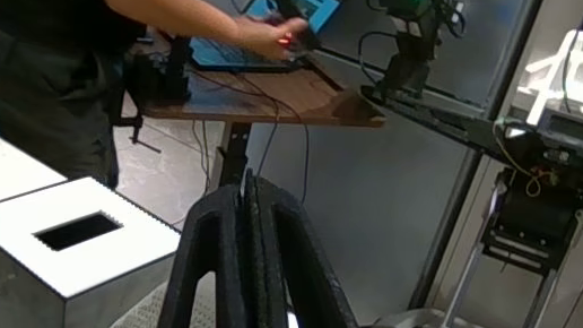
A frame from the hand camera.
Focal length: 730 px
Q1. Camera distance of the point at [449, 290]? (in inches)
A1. 66.4

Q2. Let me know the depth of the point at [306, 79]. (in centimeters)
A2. 156.1

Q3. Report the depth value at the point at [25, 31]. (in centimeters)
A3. 117.5

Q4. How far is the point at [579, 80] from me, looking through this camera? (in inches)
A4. 53.9

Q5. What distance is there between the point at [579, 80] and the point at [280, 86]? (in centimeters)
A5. 54.2

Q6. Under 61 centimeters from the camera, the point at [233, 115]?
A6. No

